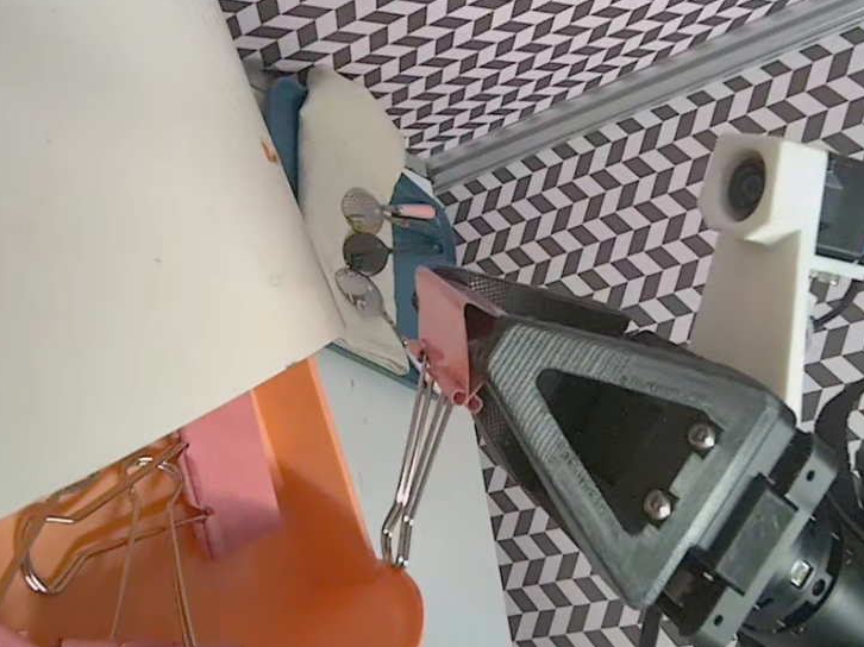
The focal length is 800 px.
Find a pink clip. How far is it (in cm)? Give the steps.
Position in the image: (225, 462)
Endpoints: (184, 486), (269, 468)
Apparent span = √((269 − 184)² + (486 − 468)²) = 87 px
True span ≈ 2.8 cm
Distance = focal length × true span ÷ apparent span = 800 × 2.8 ÷ 87 = 25.7 cm
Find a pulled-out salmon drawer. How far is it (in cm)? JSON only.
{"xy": [344, 640], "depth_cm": 25.8}
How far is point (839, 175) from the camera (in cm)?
24.9
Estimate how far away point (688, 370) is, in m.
0.210
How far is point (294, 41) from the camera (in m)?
0.688
